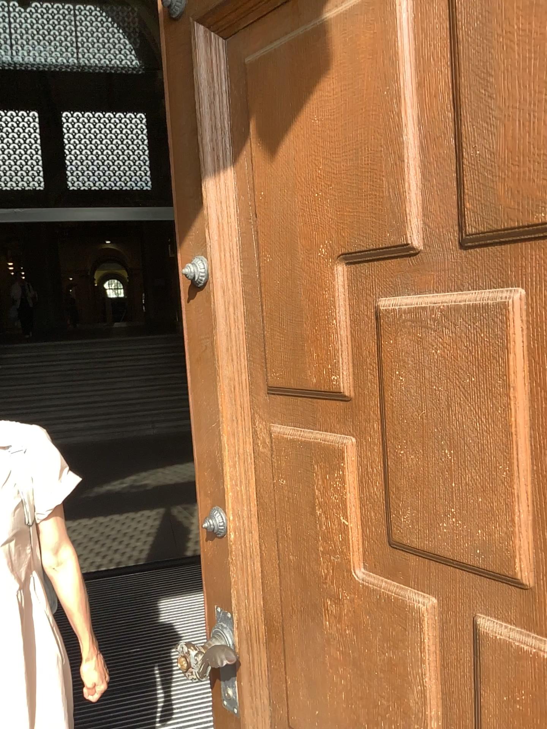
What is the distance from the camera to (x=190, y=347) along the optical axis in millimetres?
1277

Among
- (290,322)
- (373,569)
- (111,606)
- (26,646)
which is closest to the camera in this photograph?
(373,569)

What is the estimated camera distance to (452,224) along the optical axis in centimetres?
79

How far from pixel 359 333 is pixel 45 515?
91 cm

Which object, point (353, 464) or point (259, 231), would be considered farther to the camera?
point (259, 231)

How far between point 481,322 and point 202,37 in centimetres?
77

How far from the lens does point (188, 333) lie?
4.15 feet

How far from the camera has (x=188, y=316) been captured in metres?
1.26

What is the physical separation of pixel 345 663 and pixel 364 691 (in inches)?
2.0

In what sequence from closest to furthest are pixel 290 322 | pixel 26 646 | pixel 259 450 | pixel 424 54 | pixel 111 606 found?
pixel 424 54 < pixel 290 322 < pixel 259 450 < pixel 26 646 < pixel 111 606

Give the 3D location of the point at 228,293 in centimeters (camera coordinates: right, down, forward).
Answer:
(-8, -12, 116)

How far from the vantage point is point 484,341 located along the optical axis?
77 centimetres

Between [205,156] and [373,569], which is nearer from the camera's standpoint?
[373,569]

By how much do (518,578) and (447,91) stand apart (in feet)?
2.04

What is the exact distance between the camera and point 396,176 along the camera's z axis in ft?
2.76

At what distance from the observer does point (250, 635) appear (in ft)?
4.04

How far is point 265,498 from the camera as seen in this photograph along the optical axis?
115cm

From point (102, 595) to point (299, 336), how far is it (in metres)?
3.13

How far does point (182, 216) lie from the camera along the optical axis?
1262mm

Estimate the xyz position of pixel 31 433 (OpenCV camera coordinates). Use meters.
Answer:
(-0.55, 0.17, 1.39)

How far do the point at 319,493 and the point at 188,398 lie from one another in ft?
1.27

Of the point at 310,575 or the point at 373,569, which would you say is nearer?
the point at 373,569

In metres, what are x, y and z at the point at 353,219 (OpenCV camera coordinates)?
(0.12, -0.21, 0.91)
